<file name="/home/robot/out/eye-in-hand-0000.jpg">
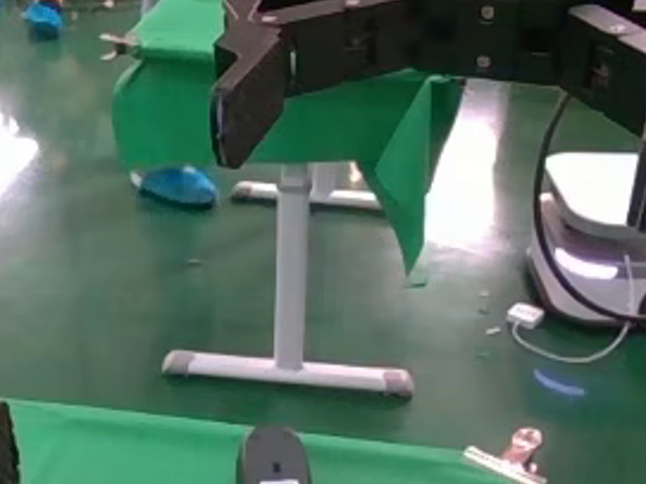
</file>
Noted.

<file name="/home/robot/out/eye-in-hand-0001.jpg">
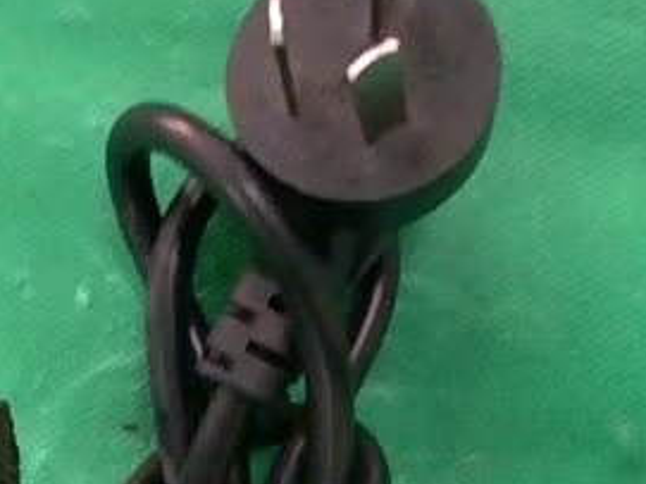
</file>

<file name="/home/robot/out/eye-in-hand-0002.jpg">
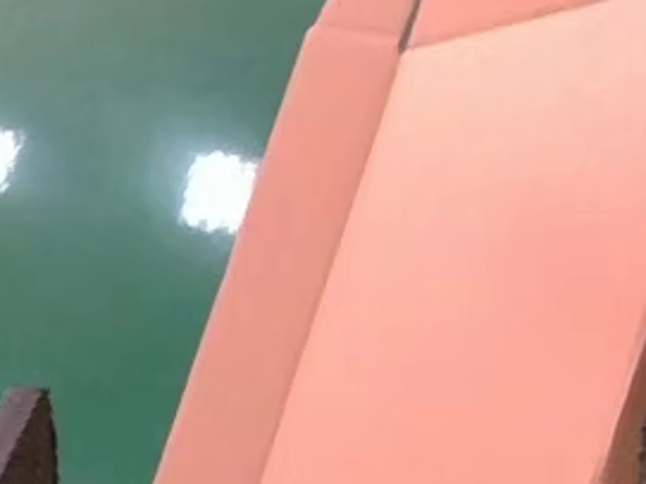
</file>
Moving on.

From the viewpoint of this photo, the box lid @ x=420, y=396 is 0.4 m away.
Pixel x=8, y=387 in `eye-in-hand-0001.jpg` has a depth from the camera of 0.2 m.
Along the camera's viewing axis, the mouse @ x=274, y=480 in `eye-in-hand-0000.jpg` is 0.8 m out.
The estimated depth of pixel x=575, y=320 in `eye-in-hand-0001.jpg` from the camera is 0.2 m.
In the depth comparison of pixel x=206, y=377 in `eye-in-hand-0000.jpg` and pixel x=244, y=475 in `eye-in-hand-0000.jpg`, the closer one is pixel x=244, y=475 in `eye-in-hand-0000.jpg`.
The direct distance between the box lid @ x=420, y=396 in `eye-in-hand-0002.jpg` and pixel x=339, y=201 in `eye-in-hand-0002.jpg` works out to 0.1 m.
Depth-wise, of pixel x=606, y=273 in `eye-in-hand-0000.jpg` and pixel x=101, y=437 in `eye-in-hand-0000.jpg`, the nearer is pixel x=101, y=437 in `eye-in-hand-0000.jpg`.
